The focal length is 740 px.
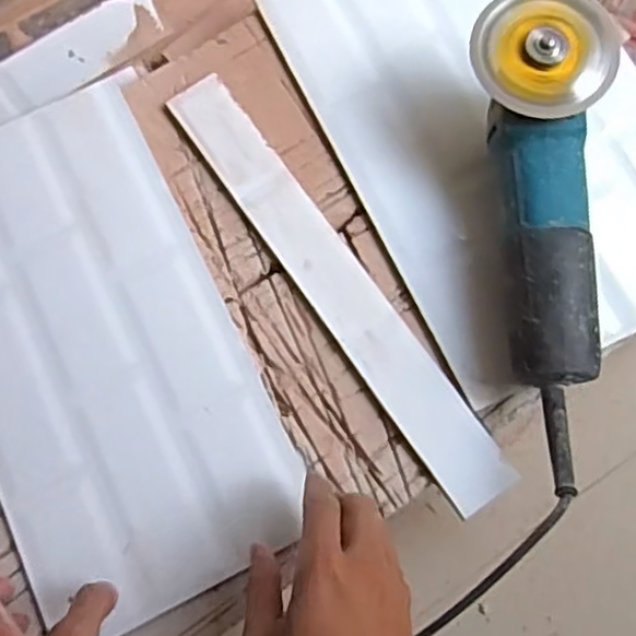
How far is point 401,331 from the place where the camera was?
0.54m

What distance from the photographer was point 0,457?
0.53 metres

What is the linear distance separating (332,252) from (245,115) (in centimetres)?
13.6

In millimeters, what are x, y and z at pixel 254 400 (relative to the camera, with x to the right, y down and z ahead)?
(-46, 59, 536)

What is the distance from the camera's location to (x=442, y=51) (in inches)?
23.43

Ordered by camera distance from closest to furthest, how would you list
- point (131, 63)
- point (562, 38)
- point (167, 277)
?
point (562, 38), point (167, 277), point (131, 63)

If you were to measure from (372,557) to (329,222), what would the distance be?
0.27 meters

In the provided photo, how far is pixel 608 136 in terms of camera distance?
575 millimetres

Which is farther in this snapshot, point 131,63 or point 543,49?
point 131,63

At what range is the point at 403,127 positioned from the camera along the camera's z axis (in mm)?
586

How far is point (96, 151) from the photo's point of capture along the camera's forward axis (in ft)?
1.94

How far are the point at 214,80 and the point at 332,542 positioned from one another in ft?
1.25

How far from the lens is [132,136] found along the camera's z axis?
597 mm

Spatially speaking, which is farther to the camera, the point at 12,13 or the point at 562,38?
the point at 12,13

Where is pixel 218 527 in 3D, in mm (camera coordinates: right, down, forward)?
(-68, 144, 513)

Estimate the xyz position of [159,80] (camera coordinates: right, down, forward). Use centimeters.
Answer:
(-13.0, -19.5, 61.3)

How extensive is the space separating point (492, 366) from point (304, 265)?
15.8cm

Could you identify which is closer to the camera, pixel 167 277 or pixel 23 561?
pixel 23 561

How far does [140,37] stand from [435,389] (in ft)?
1.25

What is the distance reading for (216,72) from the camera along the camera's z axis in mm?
611

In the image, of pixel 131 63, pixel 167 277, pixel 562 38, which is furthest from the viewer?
pixel 131 63

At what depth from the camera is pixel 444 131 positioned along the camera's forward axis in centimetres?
58.2

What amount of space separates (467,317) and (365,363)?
0.270 feet
